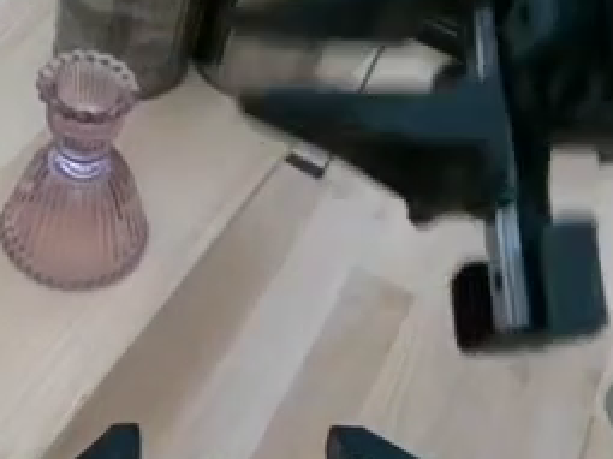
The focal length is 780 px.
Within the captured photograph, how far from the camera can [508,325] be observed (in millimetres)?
236

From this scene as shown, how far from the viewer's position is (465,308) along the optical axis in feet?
0.878

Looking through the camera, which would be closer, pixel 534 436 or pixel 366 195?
pixel 534 436

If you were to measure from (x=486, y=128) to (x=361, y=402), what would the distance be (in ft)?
1.041

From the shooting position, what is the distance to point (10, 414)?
29.3 centimetres

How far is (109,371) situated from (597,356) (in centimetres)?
40.6

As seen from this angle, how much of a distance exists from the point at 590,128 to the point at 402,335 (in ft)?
1.068

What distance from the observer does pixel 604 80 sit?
0.241 m

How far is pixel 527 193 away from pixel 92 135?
0.158 m

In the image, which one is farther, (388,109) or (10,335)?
(10,335)

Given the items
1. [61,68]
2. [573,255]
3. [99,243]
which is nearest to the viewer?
[573,255]

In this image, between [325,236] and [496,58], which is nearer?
[496,58]

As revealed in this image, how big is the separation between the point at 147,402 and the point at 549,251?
0.311m

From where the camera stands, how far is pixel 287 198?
2.011ft

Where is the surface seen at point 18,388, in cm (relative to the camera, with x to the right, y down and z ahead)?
(-11.8, 6.5, 30.1)

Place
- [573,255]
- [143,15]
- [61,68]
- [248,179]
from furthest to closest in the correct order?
[248,179] → [143,15] → [61,68] → [573,255]

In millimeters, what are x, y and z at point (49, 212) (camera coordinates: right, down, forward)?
(-110, -8, 322)

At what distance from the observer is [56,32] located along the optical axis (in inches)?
16.20

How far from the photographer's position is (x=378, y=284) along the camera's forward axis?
58.5cm

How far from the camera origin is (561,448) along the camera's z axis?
1.779ft

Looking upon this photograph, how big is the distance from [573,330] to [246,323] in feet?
1.079

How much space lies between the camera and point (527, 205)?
0.243 meters

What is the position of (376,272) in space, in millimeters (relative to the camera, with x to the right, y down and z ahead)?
(48, 33, 591)
